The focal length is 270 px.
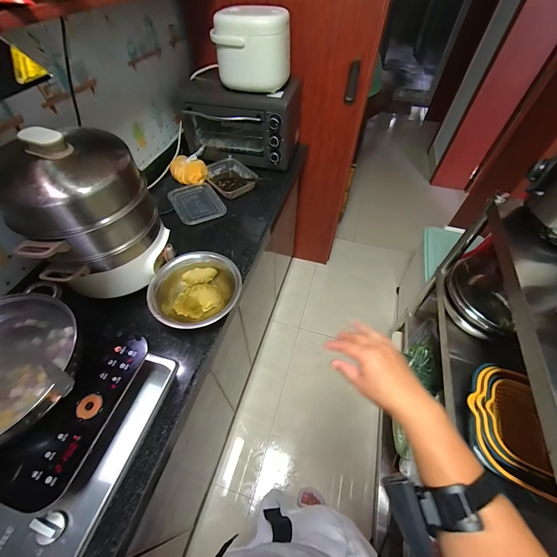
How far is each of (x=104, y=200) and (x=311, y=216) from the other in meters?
1.086

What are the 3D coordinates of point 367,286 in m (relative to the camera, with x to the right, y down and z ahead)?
(0.690, 0.061, 2.093)

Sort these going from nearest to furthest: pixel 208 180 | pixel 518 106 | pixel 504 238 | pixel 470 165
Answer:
pixel 504 238 < pixel 208 180 < pixel 518 106 < pixel 470 165

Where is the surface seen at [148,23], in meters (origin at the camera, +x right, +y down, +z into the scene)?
(-0.430, -0.843, 0.890)

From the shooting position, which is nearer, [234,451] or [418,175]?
[234,451]

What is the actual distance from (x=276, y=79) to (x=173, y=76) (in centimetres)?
45.3

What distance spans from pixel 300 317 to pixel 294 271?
0.330 m

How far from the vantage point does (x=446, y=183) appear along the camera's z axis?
228.8 cm

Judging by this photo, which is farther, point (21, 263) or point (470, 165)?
point (470, 165)

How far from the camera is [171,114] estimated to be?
42.94 inches

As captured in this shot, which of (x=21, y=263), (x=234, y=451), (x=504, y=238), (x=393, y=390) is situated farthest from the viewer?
(x=234, y=451)

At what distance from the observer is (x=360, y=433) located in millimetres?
1167

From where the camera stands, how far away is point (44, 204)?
1.568ft

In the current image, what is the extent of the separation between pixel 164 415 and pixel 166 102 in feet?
3.652

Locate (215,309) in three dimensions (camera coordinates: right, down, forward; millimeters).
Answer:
(-161, 79, 690)

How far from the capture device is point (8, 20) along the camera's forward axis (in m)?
0.437

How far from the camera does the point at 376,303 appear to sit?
2.079 m

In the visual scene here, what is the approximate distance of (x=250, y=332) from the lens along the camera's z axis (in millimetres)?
1230

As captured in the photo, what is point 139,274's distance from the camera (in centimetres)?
67.9

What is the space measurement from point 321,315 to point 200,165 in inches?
62.74

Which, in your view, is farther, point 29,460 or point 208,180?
point 208,180

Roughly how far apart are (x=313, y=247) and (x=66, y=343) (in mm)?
1328

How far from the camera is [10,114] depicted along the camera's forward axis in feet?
1.937
